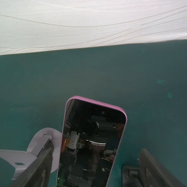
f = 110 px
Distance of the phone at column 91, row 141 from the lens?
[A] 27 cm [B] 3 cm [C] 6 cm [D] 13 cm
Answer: [D] 13 cm
